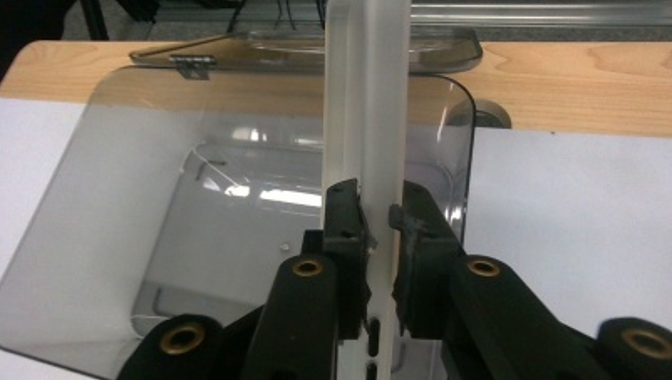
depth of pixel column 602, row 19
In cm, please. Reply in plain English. 93 cm from the camera.
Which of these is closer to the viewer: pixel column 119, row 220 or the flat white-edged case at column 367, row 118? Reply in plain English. The flat white-edged case at column 367, row 118.
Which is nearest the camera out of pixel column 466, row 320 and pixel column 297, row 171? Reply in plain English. Should be pixel column 466, row 320.
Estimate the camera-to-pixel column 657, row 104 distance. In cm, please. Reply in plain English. I'd estimate 27 cm.
